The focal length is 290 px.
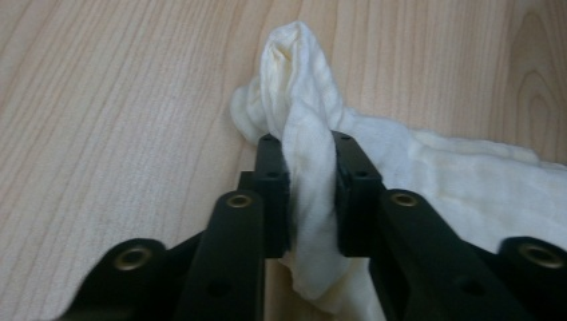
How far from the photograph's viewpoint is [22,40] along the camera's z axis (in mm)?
118

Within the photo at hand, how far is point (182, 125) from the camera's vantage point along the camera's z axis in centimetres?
11.4

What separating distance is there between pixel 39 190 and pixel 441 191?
5.59 inches

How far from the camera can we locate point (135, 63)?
4.70 inches

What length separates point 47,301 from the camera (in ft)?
0.303

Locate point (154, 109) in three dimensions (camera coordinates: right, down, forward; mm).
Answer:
(-51, -20, 114)

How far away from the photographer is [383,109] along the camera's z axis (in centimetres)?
12.4

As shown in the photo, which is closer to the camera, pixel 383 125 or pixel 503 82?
pixel 383 125

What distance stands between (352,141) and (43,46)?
13.0 cm

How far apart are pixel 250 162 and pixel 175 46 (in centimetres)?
6.1

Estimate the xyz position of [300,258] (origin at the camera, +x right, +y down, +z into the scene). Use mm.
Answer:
(5, 29, 84)

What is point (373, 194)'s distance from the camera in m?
0.077

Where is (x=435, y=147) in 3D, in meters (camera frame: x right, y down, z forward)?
(0.057, -0.004, 0.106)

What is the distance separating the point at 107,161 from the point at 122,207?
19 millimetres

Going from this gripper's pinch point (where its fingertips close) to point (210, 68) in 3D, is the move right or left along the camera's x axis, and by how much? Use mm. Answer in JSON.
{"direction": "left", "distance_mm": 41}

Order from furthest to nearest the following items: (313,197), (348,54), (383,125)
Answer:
(348,54) → (383,125) → (313,197)

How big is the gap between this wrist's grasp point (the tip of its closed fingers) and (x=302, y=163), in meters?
0.028

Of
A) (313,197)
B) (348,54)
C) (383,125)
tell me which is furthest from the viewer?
(348,54)

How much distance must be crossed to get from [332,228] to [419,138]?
0.170 feet

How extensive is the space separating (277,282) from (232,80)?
0.080 meters

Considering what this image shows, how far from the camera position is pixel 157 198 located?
0.343 ft

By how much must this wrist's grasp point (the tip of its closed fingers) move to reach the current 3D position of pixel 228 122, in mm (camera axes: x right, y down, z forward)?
(-32, -22, 3)

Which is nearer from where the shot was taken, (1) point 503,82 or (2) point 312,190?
(2) point 312,190

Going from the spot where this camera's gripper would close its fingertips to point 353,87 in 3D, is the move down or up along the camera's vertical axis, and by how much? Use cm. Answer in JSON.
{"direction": "up", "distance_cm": 3.8}

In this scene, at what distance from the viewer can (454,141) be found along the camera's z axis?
0.371 feet

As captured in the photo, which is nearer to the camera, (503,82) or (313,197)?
(313,197)

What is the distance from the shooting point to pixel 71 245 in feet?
0.320
